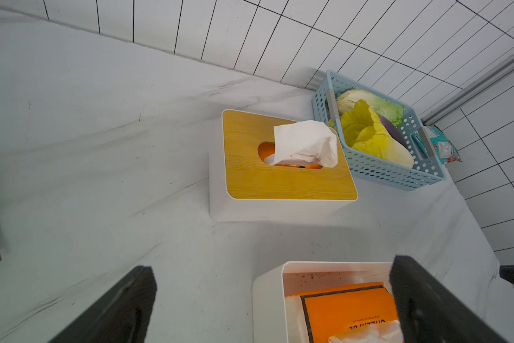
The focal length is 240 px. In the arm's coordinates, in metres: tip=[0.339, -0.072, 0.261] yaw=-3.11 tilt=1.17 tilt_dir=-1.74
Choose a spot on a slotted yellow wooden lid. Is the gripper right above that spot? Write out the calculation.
Slotted yellow wooden lid: at (255, 179)
Where the gripper would land: (167, 313)
Offset right in the image ≈ 0.065 m
Offset up in the image ≈ 0.127 m
Image right, in the arm's axes = (cos(yaw), sin(yaw)) = (cos(-3.11), sin(-3.11)) = (-1.000, -0.032)
Image up, in the arm's axes = (-sin(yaw), cos(yaw)) = (0.032, -1.000)
Move = offset right × image right + offset up × image up = 0.065 × (-1.000, -0.032) + 0.127 × (0.032, -1.000) = (-0.061, -0.129) m
New position = tip + move = (0.339, -0.072) + (-0.061, -0.129) = (0.278, -0.201) m
Length of the move = √((-0.061)² + (-0.129)²) = 0.143 m
Lined up (within 0.02 m)? 0.143 ≥ 0.02, so no
